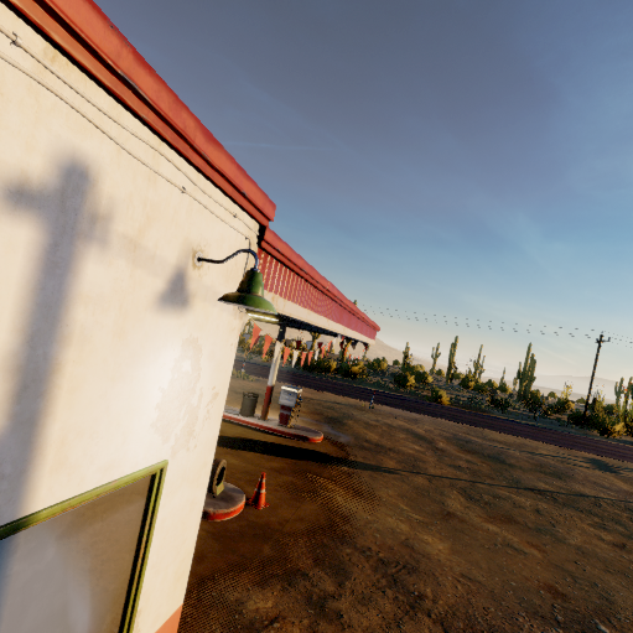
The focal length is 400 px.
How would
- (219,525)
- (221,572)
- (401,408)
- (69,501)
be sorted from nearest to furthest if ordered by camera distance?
(69,501)
(221,572)
(219,525)
(401,408)

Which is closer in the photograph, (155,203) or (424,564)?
(155,203)

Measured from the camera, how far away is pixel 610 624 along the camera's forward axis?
6482mm

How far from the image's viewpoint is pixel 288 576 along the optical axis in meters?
6.09

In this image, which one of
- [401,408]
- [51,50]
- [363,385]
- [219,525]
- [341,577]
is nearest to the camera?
[51,50]

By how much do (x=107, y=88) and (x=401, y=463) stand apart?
13.9 metres

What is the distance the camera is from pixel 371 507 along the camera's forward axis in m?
9.54

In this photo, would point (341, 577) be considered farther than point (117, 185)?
Yes

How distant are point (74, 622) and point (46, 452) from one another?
1.45 meters

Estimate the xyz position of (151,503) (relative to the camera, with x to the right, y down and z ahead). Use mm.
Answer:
(-1342, 1528, 3126)

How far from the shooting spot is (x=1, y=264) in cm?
173

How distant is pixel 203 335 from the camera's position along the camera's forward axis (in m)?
3.44

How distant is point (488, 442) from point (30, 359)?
69.3 feet

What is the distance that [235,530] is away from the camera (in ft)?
23.2

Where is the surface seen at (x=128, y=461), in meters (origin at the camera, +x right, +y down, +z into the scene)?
(-1.34, 1.04, 2.75)

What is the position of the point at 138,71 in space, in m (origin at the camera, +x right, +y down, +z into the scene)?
(-0.95, -1.30, 2.18)

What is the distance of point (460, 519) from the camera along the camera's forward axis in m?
9.78

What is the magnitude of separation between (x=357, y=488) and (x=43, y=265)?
10358 mm

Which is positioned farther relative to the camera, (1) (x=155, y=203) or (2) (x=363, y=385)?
(2) (x=363, y=385)

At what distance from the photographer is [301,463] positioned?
11.7 metres

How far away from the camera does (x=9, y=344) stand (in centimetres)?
181

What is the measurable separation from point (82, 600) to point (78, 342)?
189 cm

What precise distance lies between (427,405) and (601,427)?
14209 millimetres
